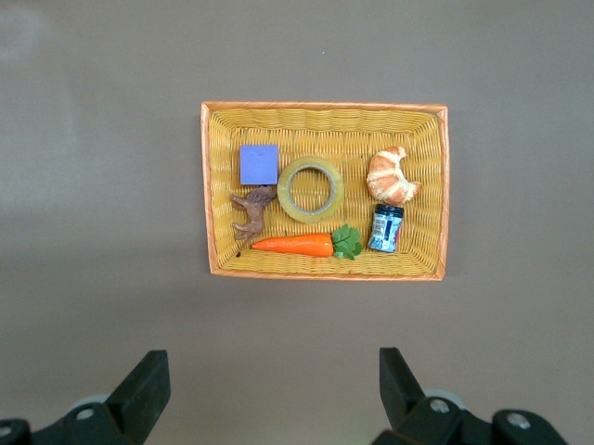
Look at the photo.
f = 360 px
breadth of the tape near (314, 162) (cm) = 11.4
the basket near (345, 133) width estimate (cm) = 39.4
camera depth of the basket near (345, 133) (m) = 0.624
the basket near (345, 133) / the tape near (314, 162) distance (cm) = 7.7
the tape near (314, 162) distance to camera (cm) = 61.4
